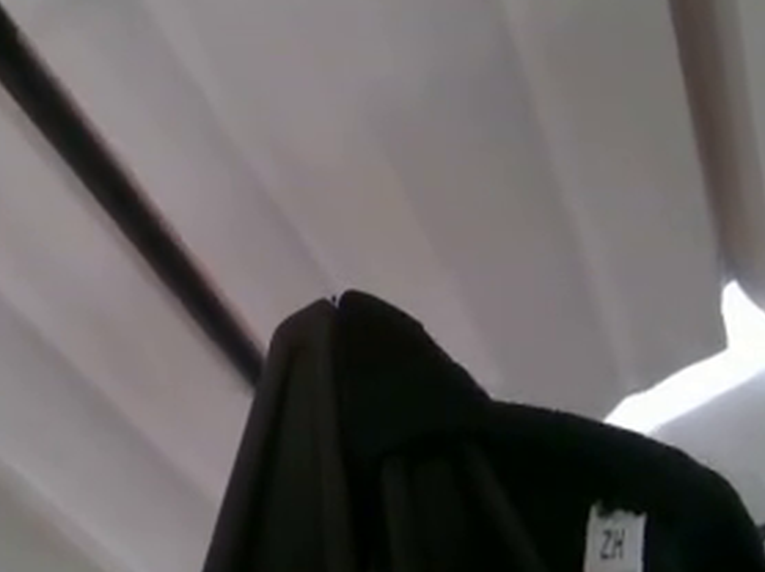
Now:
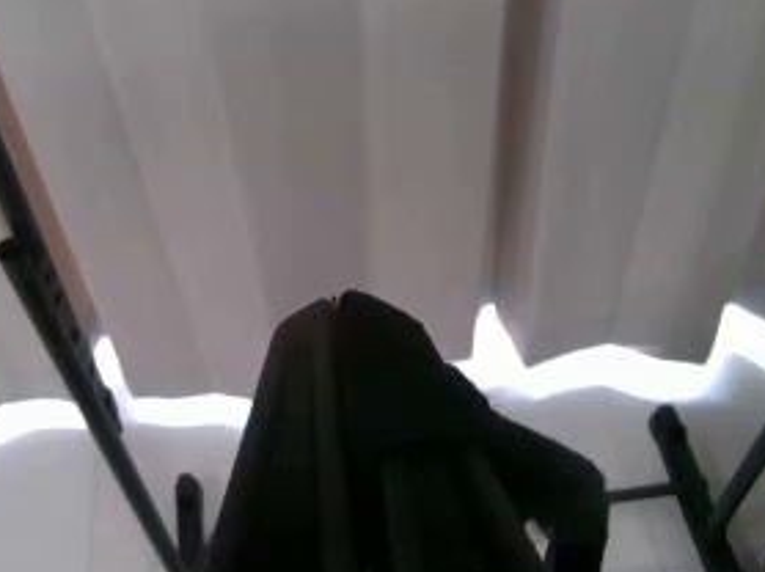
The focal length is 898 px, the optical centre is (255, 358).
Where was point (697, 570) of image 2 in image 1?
out of view
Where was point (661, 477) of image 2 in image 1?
out of view
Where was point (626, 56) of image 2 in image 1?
out of view
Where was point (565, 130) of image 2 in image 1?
out of view
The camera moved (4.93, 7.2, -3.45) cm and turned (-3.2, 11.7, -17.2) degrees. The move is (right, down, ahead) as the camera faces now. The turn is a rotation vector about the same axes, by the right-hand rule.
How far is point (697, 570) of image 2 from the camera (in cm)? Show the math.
Same point in image 1: out of view, so can't triangulate
Depth by eye ~ 122.5 cm
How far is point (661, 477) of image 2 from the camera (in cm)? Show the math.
Same point in image 1: out of view, so can't triangulate
Depth by eye ~ 130.6 cm
